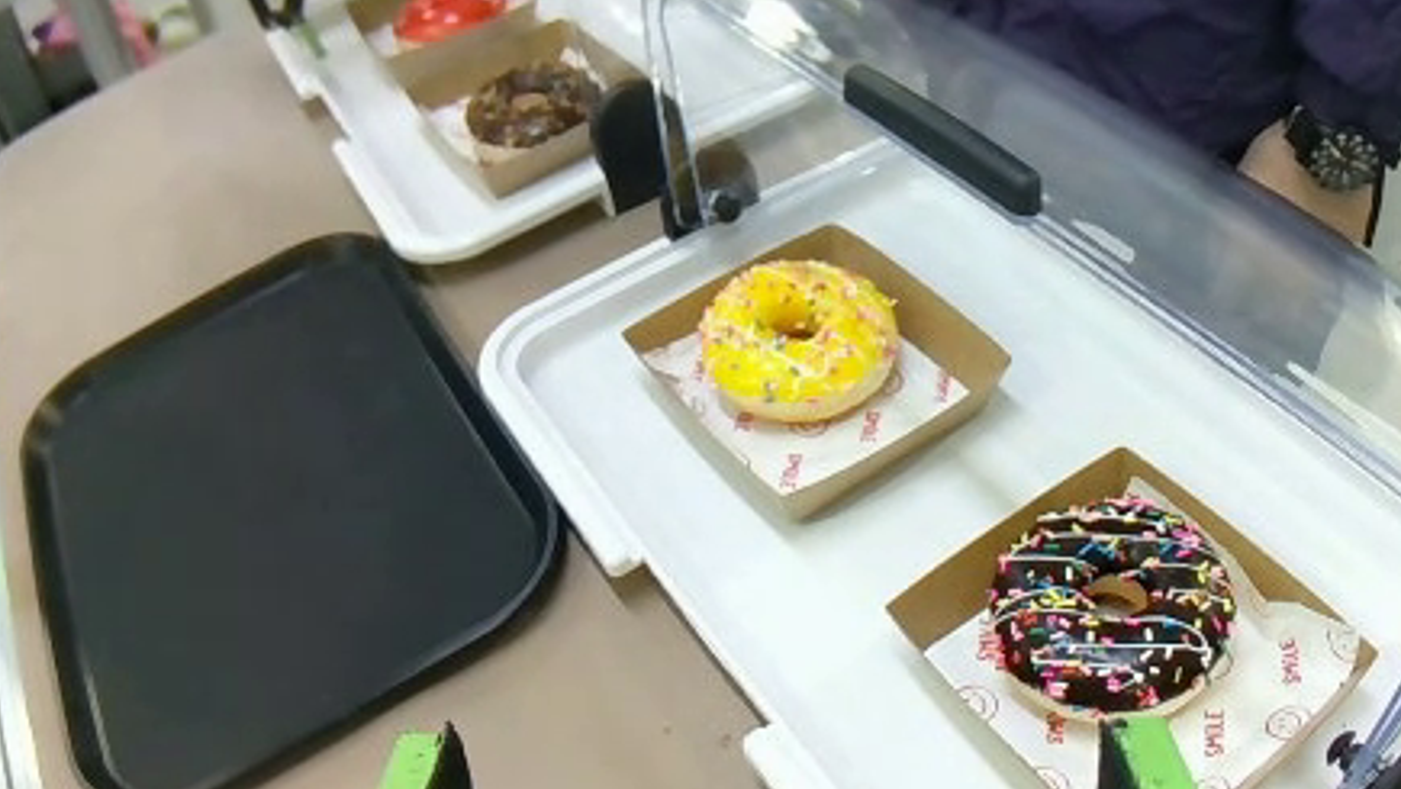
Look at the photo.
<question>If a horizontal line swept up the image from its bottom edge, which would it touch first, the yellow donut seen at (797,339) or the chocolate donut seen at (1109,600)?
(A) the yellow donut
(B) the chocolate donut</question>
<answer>B</answer>
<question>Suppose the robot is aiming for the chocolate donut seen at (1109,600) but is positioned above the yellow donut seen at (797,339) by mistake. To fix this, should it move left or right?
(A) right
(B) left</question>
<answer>A</answer>
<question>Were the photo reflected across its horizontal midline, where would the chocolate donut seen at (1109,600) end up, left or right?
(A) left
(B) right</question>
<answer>B</answer>
